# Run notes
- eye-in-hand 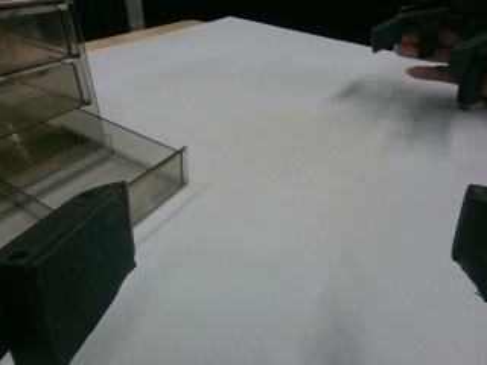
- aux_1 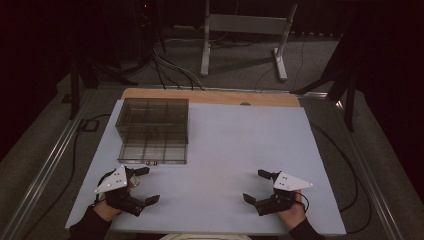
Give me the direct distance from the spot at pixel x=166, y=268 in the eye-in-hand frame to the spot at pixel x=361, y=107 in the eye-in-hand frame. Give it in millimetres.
286 millimetres
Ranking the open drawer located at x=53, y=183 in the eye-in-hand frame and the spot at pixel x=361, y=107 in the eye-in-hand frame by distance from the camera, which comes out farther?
the spot at pixel x=361, y=107 in the eye-in-hand frame
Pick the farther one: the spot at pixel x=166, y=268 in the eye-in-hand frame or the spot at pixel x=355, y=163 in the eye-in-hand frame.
the spot at pixel x=355, y=163 in the eye-in-hand frame
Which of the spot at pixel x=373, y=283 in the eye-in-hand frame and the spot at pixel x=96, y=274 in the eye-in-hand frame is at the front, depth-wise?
the spot at pixel x=96, y=274 in the eye-in-hand frame
